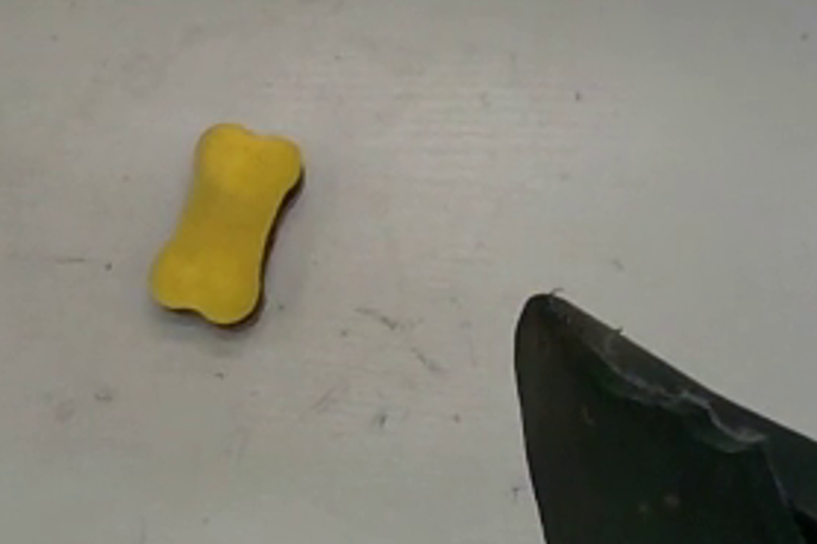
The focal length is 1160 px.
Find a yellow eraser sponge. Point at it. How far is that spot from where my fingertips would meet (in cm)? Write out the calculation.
Where the fingertips would meet: at (204, 316), depth ≈ 14.9 cm
Yellow eraser sponge: at (210, 272), depth ≈ 41.0 cm
Forward = object depth − fingertip depth = 41.0 − 14.9 = 26.1 cm
Right of the fingertips ≈ -0.9 cm
Down from the fingertips ≈ 1.3 cm
Straight-line distance = √(forward² + right² + down²) = √(26.1² + (-0.9)² + 1.3²) = 26.1 cm
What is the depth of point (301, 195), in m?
0.43
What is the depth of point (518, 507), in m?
0.39
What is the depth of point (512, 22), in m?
0.45
